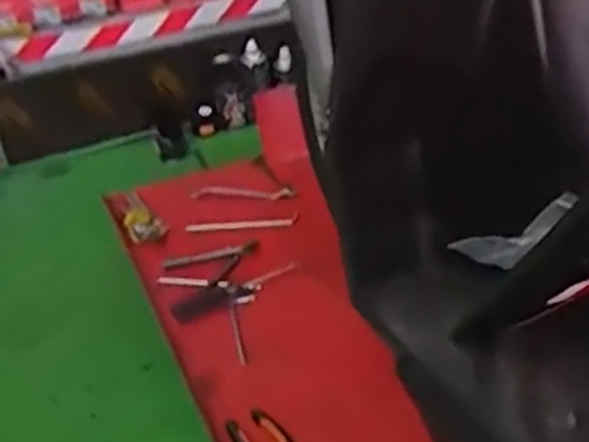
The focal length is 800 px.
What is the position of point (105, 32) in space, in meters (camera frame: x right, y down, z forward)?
(-0.418, -0.418, 1.821)

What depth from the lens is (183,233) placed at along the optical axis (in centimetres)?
127.8

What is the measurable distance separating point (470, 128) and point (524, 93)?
0.053 meters

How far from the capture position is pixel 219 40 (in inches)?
78.24

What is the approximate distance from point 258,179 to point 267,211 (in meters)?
0.114

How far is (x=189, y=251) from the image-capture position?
1217 mm

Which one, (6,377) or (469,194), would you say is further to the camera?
(6,377)

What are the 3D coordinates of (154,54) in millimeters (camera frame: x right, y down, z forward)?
(-325, -387, 1908)

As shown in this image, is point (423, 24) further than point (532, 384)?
Yes

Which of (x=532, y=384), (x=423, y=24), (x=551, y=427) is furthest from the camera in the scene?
(x=423, y=24)

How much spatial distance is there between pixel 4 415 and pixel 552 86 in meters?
0.896

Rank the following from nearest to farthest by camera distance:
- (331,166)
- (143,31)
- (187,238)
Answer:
(331,166) → (187,238) → (143,31)

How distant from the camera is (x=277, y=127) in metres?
1.454

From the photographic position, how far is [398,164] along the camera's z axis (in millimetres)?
738

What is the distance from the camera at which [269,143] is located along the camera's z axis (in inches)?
57.38

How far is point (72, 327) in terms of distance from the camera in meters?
1.273

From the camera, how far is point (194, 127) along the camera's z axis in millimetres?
1994

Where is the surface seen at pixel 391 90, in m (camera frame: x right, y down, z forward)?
(0.084, -0.113, 0.700)

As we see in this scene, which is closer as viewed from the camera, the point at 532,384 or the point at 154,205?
the point at 532,384

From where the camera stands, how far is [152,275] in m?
1.184

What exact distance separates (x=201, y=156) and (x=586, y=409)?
1.510 meters

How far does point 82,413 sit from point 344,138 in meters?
0.688

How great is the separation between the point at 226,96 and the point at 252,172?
556 millimetres
